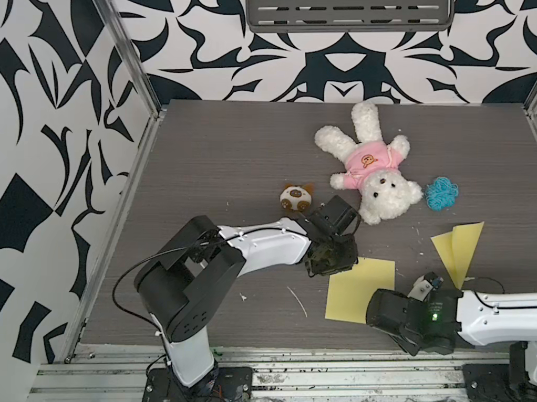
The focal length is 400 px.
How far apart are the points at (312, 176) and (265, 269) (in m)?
0.49
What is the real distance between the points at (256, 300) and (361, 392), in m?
0.28
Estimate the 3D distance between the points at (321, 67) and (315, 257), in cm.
63.0
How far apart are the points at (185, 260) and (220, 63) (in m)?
0.74
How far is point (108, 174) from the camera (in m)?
1.03
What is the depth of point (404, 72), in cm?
117.6
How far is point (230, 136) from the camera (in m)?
1.21
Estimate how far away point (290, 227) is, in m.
0.64
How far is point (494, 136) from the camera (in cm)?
120.4
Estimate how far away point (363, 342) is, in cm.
80.9
